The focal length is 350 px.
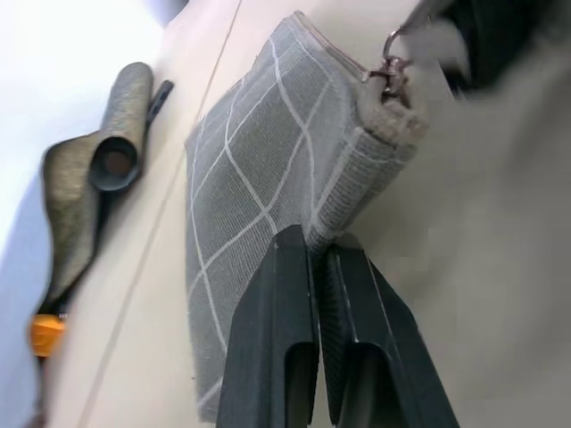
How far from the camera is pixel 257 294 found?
0.220 feet

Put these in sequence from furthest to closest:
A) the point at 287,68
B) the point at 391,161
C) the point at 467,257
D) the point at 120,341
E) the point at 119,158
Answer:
the point at 119,158 > the point at 120,341 > the point at 287,68 > the point at 467,257 > the point at 391,161

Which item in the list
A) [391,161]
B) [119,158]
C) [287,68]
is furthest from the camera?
[119,158]

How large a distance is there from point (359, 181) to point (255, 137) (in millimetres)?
85

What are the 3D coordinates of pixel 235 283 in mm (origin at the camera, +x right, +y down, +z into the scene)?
(-16, 24, 124)

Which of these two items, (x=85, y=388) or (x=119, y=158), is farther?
(x=119, y=158)

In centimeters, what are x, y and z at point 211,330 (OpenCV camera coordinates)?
(-2.5, 4.1, 12.5)

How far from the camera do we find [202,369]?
4.86 inches

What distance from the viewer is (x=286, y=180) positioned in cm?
11.8

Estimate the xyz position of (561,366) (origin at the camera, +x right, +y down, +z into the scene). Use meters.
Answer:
(0.062, 0.033, 0.077)

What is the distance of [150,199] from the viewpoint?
302 mm

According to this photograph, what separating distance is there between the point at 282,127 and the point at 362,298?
8.3cm

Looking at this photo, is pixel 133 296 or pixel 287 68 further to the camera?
pixel 133 296

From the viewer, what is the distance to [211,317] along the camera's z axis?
5.04 inches

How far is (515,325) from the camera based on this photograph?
0.281ft

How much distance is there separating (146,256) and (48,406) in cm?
14.2

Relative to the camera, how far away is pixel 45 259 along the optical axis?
334mm

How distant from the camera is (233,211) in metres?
0.141

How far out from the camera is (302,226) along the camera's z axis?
0.081 meters

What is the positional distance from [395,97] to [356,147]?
1.2 cm

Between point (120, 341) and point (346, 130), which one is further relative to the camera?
point (120, 341)

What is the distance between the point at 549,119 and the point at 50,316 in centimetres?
39.2

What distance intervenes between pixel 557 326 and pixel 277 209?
0.265ft
